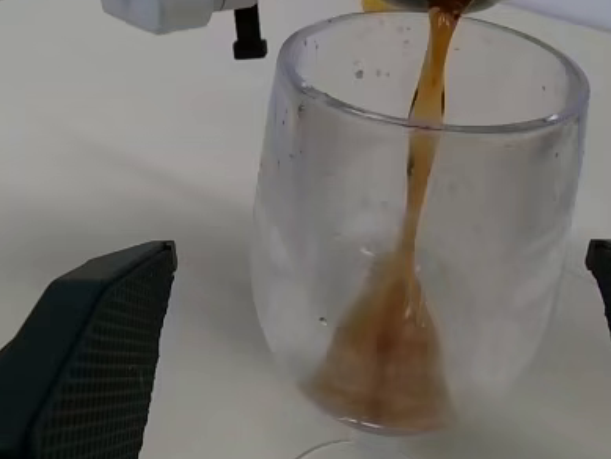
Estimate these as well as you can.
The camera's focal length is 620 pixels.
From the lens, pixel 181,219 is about 37.0cm away.
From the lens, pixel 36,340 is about 6.8cm away.
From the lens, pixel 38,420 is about 6.0cm away.
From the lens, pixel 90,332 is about 6.9cm away.
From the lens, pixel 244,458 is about 25.0cm away.
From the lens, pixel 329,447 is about 25.8cm away.
